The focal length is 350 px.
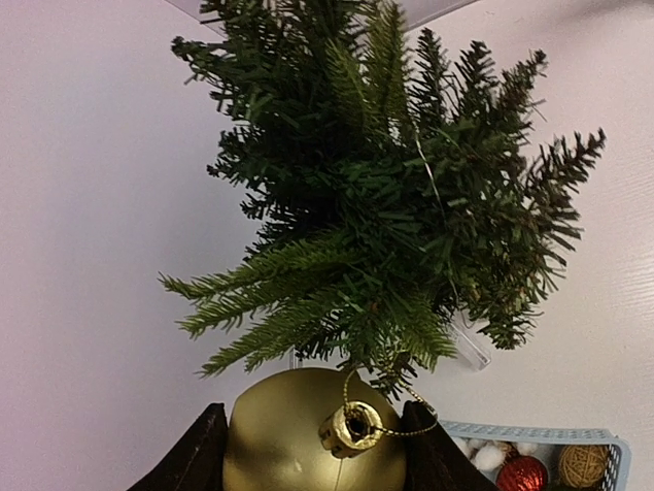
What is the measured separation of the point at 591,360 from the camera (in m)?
0.29

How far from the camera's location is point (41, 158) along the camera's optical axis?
1.098ft

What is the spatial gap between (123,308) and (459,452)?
441 millimetres

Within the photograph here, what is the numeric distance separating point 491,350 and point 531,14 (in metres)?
0.51

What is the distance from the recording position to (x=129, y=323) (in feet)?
1.30

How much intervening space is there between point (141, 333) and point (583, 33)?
748 millimetres

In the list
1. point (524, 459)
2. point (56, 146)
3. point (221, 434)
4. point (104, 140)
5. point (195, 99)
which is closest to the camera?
point (221, 434)

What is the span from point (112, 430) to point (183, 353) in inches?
5.92

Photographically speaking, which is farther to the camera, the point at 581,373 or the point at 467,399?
the point at 467,399

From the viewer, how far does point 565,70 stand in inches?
14.35

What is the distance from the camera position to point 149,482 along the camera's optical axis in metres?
0.05

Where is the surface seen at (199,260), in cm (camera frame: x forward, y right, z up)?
(50.4, -19.2, -2.3)

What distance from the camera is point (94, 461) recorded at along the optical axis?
30.3 cm

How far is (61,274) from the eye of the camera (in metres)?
0.34

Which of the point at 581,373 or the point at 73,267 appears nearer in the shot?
the point at 581,373

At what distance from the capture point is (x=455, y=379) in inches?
15.22

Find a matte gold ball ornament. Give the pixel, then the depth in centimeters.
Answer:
[297, 444], 7.1 centimeters

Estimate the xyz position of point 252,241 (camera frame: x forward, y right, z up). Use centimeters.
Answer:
(59.5, -12.7, 0.6)
